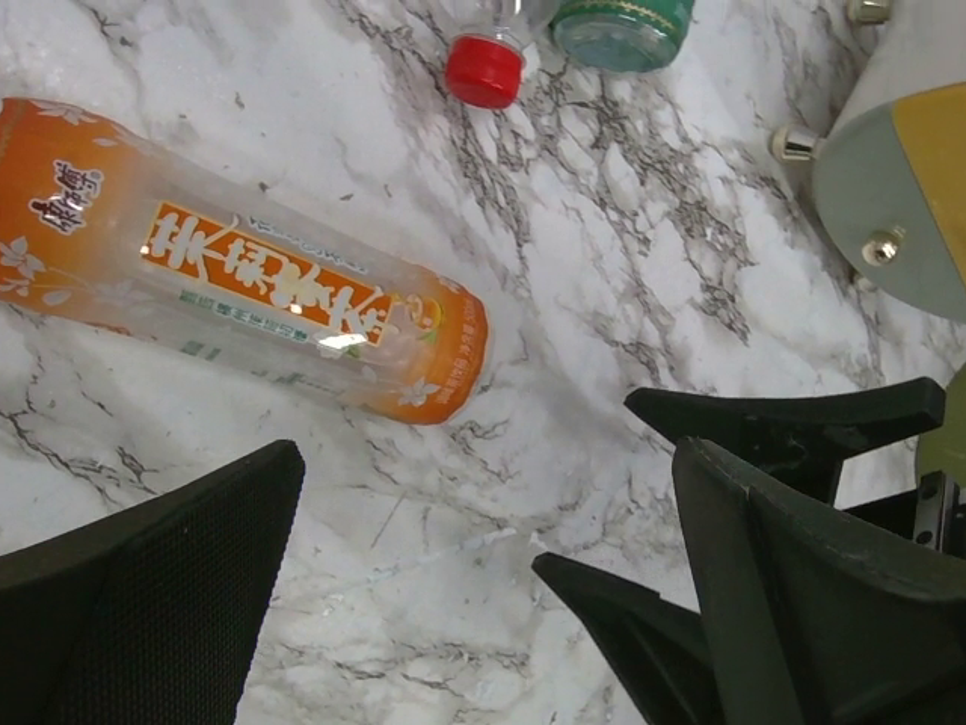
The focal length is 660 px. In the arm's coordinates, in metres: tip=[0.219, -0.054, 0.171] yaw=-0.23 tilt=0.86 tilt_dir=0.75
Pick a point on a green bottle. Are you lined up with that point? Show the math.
Green bottle: at (621, 37)
Where the gripper would land if it went straight down: (331, 372)
Gap right in the image: about 0.149 m
Gap up in the image: about 0.141 m
Image right, in the arm's axes = (cos(yaw), sin(yaw)) = (cos(-0.23), sin(-0.23)) = (0.974, -0.228)
Image up, in the arm's axes = (-sin(yaw), cos(yaw)) = (0.228, 0.974)
Move = gap right * image right + gap up * image up = 0.149 * (0.974, -0.228) + 0.141 * (0.228, 0.974) = (0.177, 0.103) m
Target = tip + move = (0.219, -0.054) + (0.177, 0.103) = (0.396, 0.049) m
Distance to move = sqrt(0.177^2 + 0.103^2) = 0.205 m
Lined up (within 0.02 m)? 0.205 >= 0.02, so no
